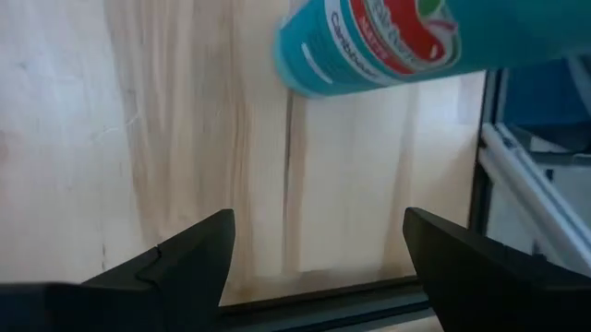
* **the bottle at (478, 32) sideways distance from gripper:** right by 3.0 cm
